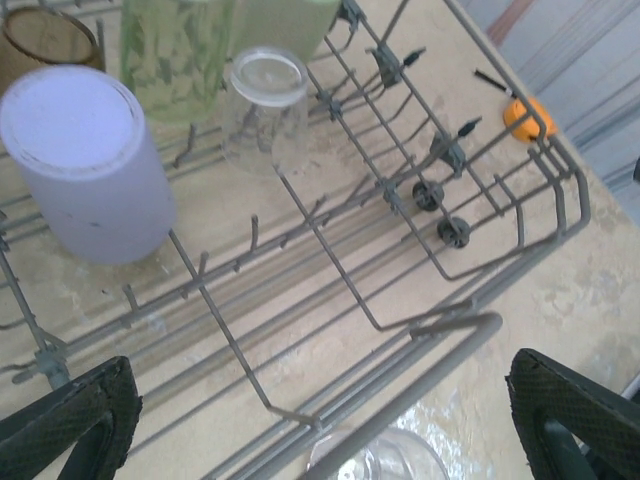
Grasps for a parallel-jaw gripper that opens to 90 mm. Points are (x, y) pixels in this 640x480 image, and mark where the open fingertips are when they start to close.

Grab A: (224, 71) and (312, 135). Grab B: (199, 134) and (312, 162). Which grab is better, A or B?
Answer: A

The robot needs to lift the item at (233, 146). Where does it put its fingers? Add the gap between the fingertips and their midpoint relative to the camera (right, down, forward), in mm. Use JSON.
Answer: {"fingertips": [[212, 94], [318, 124]], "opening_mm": 84, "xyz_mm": [-38, -99, 301]}

